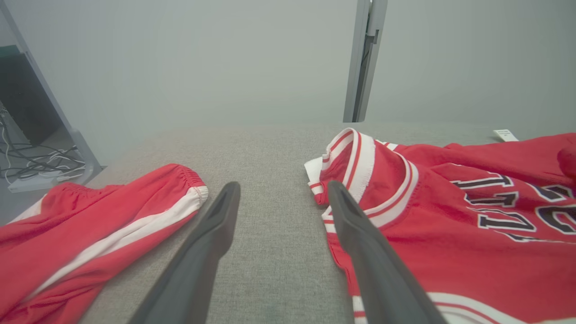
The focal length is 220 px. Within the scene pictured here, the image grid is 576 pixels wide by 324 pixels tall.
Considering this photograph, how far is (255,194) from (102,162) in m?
0.915

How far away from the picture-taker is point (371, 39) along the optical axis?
58.7cm

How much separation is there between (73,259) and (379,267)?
0.217 meters

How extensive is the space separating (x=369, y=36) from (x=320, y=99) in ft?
0.679

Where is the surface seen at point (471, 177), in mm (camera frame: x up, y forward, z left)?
(-4, 214, -183)

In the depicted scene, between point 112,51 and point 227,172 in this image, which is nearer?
point 227,172

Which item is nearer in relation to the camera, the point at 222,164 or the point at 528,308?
the point at 528,308

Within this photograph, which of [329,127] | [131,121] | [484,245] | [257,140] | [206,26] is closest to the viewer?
[484,245]

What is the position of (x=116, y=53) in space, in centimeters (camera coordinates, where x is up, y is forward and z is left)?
(34.5, 61.5, 49.2)

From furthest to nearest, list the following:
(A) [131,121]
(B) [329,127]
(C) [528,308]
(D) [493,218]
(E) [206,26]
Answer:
(A) [131,121] → (E) [206,26] → (B) [329,127] → (D) [493,218] → (C) [528,308]

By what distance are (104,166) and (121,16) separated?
0.570 meters

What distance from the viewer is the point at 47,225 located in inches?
7.41

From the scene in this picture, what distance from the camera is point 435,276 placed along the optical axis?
0.535 ft

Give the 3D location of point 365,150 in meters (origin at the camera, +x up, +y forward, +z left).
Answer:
(0.022, 0.207, -0.073)

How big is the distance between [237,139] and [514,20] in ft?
2.506

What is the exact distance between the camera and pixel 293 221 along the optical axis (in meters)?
0.217

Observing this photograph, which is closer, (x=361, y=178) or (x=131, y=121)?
(x=361, y=178)

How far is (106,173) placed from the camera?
326mm

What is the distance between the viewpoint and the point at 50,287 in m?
0.150

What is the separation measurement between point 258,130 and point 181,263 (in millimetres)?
367

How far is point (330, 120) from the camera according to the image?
28.20 inches

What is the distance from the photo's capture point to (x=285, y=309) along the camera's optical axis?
0.516 feet

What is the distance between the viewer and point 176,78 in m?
0.654
